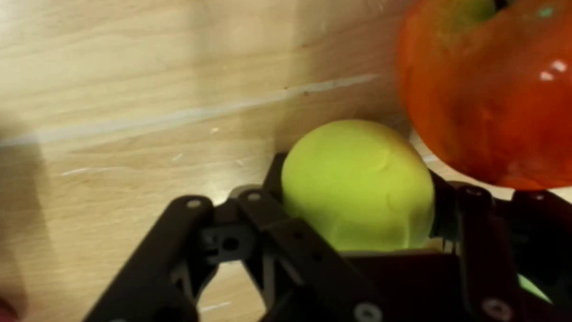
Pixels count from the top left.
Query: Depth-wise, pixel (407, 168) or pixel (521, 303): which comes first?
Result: pixel (521, 303)
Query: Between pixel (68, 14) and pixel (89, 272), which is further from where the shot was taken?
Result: pixel (89, 272)
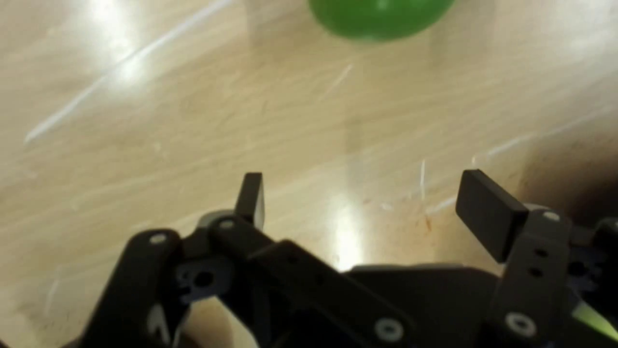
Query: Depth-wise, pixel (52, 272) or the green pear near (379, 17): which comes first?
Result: green pear near (379, 17)
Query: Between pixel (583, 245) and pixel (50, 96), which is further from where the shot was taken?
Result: pixel (50, 96)
